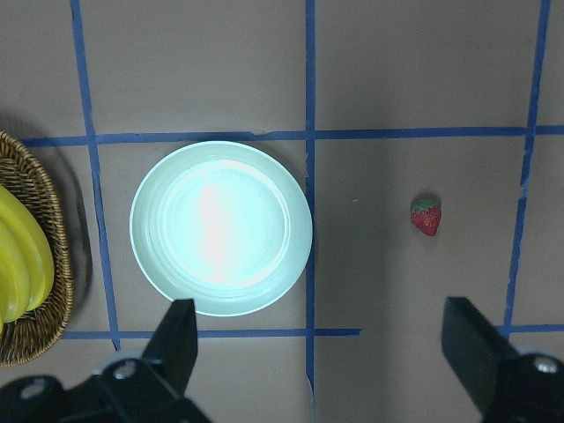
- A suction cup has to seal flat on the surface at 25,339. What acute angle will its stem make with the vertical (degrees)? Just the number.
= 37
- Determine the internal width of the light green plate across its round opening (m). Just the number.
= 0.188
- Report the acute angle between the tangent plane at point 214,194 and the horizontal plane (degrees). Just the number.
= 1
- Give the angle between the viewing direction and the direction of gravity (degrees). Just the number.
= 14
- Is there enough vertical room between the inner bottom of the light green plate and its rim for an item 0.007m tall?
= yes
